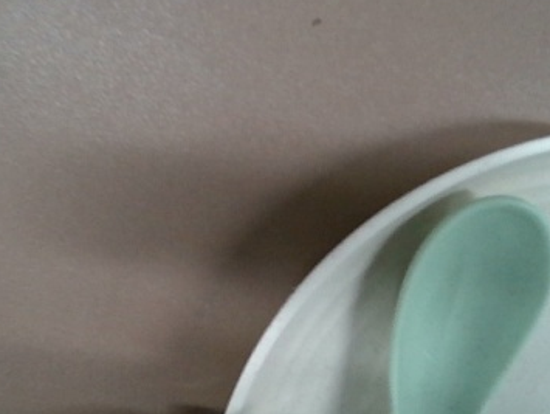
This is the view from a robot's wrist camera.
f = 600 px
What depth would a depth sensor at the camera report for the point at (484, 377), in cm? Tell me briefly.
Roughly 15.8 cm from the viewpoint.
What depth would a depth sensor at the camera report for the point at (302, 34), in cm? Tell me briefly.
Roughly 15.8 cm from the viewpoint.
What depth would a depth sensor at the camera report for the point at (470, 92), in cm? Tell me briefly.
Roughly 16.4 cm from the viewpoint.
